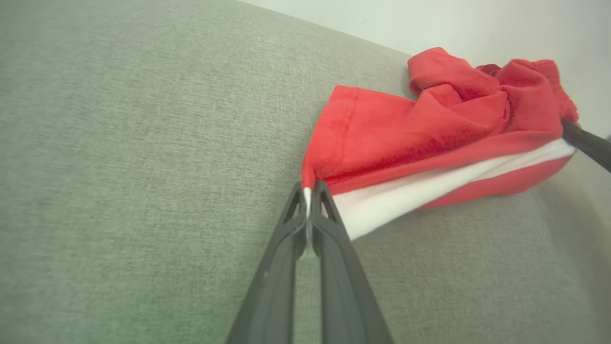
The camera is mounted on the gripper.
Ranking the point at (x=247, y=160) and the point at (x=136, y=35) by depth, the farther comes out as the point at (x=136, y=35).
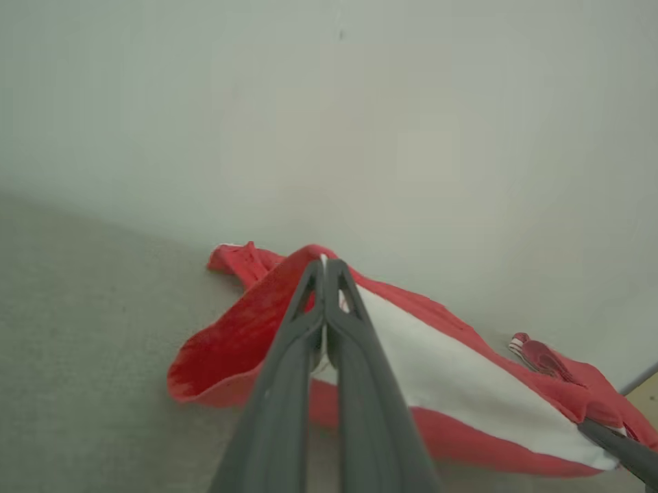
Ranking the point at (x=66, y=354) and the point at (x=297, y=217) by depth, the farther comes out as the point at (x=297, y=217).
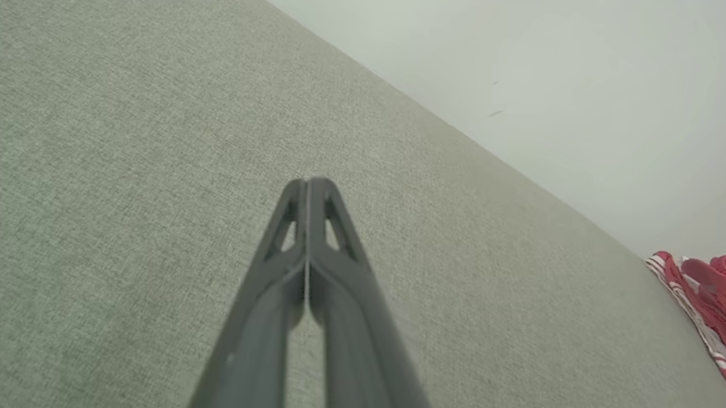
Ranking the point at (x=494, y=278) and the point at (x=141, y=144) by depth, the farther comes out as the point at (x=494, y=278).
